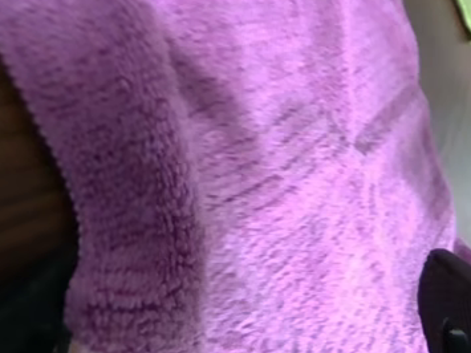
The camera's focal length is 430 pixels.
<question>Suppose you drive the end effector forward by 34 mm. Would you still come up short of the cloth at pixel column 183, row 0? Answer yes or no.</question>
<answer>yes</answer>
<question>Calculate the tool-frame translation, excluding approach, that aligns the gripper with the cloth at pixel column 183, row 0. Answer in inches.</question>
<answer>left 0.7; up 1.7</answer>
